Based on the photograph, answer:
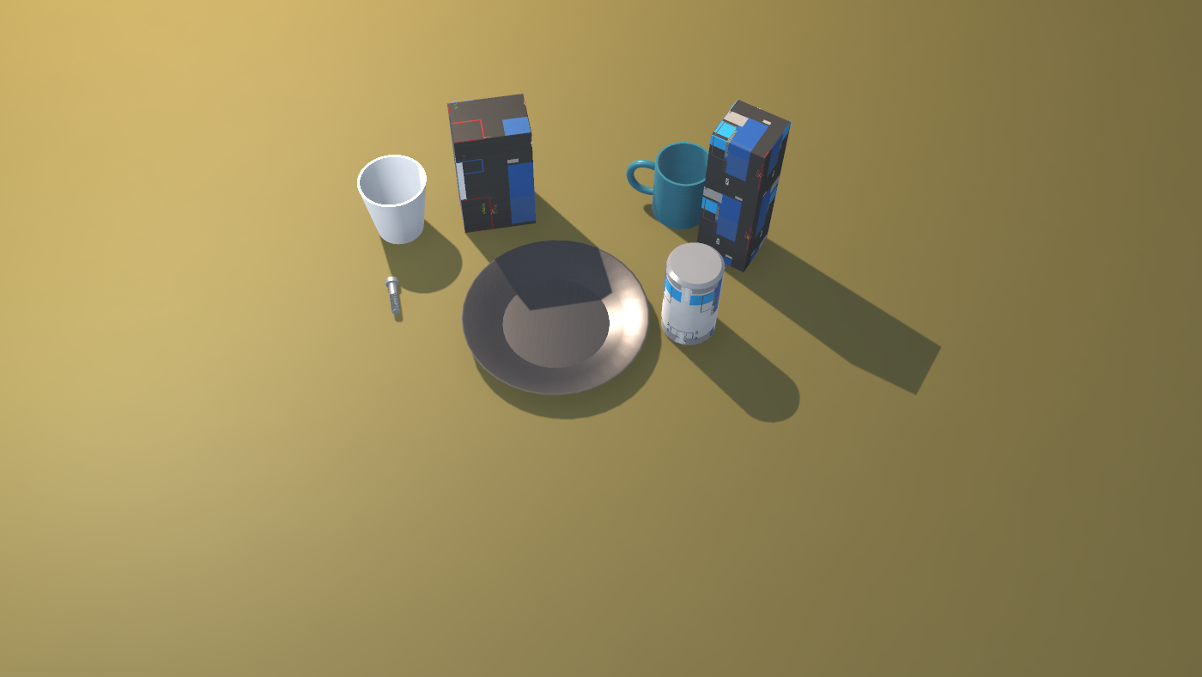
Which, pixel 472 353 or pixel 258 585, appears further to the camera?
pixel 472 353

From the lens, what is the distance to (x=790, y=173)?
158.3cm

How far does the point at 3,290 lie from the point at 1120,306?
137.4cm

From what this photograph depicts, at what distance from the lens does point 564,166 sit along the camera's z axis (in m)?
1.585

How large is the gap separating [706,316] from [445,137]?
0.473 meters

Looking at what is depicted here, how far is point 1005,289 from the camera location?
148.3 centimetres

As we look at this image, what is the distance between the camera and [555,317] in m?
1.444

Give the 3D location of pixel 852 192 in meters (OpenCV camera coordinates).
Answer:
(0.331, -0.191, 1.566)

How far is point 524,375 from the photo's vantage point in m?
1.388

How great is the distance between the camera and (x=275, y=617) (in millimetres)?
1235

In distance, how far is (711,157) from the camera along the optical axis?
136.3cm

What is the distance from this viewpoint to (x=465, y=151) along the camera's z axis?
4.579 ft

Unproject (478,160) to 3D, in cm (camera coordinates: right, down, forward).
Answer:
(-14.5, -21.1, 141.2)

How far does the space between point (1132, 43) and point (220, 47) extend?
1.318 metres

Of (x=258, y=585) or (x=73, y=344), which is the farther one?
(x=73, y=344)

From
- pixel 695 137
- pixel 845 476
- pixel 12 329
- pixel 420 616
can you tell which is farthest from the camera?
pixel 695 137

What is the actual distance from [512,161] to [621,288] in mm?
201

